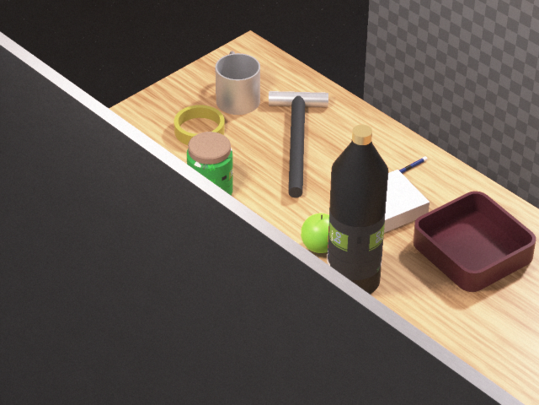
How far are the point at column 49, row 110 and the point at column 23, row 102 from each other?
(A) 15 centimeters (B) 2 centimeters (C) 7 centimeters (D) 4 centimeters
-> C
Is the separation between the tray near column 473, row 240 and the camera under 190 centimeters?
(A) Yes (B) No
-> B
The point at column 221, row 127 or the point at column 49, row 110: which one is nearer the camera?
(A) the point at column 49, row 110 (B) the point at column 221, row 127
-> A
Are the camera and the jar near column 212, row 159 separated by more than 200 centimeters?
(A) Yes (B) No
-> A
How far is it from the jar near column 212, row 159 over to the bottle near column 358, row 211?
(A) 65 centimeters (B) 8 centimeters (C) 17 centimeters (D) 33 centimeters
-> D
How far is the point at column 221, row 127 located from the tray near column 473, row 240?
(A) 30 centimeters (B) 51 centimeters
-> B
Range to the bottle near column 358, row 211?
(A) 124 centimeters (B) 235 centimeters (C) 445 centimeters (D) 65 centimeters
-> B
